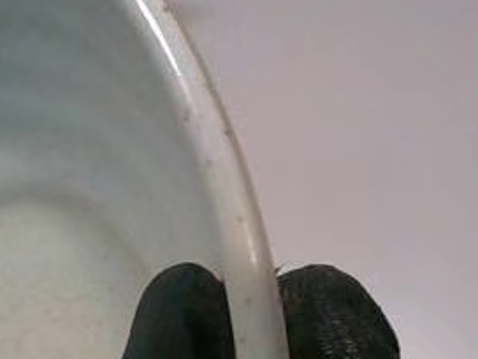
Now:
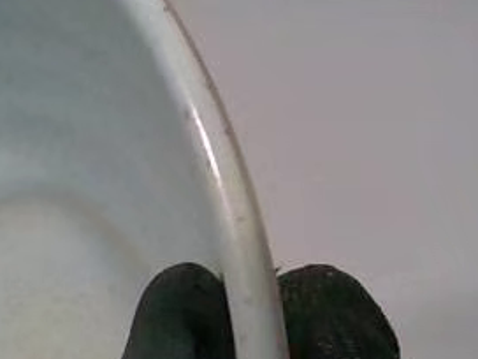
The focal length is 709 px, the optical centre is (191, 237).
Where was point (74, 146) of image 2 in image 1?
moved
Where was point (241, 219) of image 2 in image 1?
moved
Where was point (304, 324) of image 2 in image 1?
on the gripper
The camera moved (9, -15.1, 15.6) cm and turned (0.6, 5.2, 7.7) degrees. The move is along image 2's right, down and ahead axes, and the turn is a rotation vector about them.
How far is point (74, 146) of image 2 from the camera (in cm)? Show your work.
Same point in image 1: it moved, so can't triangulate
Estimated depth ≈ 11.9 cm
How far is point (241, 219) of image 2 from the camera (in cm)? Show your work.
Same point in image 1: it moved, so can't triangulate
Estimated depth ≈ 7.0 cm
